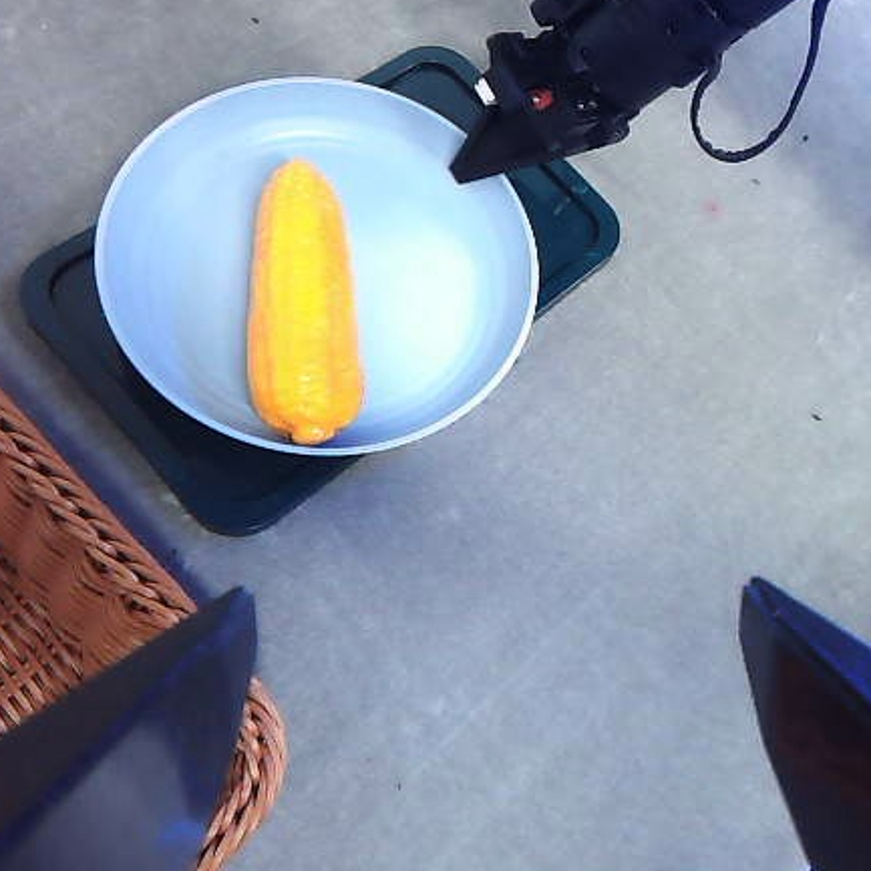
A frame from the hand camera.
which one closer to camera, the orange-yellow corn or the black tray?
1) the black tray 2) the orange-yellow corn
2) the orange-yellow corn
For a two-finger grasp, how wide is the orange-yellow corn?
1) 178 millimetres 2) 46 millimetres 3) 351 millimetres 4) 90 millimetres
2) 46 millimetres
Kindly provide the distance between the blue plate at pixel (x=184, y=206) and the brown wicker basket at pixel (x=65, y=550).
1) 183 millimetres 2) 351 millimetres
1) 183 millimetres
